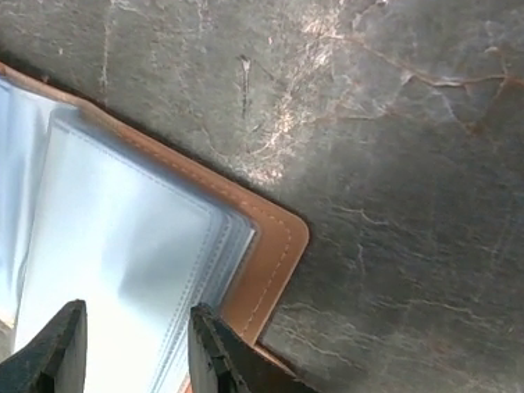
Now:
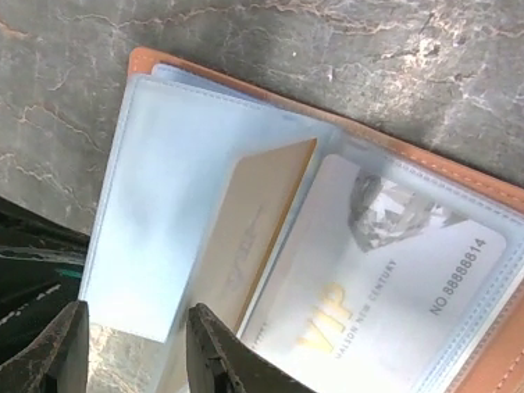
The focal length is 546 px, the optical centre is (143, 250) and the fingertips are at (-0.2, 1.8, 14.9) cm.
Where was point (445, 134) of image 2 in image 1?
[110, 45]
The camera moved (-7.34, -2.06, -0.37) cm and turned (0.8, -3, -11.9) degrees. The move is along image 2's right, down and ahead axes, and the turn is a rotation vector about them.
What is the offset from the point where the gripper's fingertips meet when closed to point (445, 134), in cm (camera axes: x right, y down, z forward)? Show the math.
In image 1: (110, 45)
Lens distortion: small
With the camera's turn undone = (110, 45) rotated by (-0.8, 3, 11.9) degrees = (180, 54)
Parallax in x = 180 - 445 = -265 px
Pixels from centre = 180 - 143 = 37 px
Depth = (focal length · move right - pixels from centre · move ahead) / parallax = (546 · (-7.34) - 37 · (-0.37)) / (-265) = (-4007.64 - (-13.69)) / (-265) = -3993.95 / (-265) = 15.1 cm
Right of the camera = (x - centre x) · depth / focal length = (445 - 143) · 15.1 / 546 = 8.4 cm
Down from the camera = (y - centre y) · depth / focal length = (134 - 250) · 15.1 / 546 = -3.2 cm
Offset = (right, down, depth) - fingertips = (8.4, -3.2, 15.1) - (-0.2, 1.8, 14.9) = (8.6, -5.0, 0.2) cm
If I closed now, would that point be between the fingertips? no
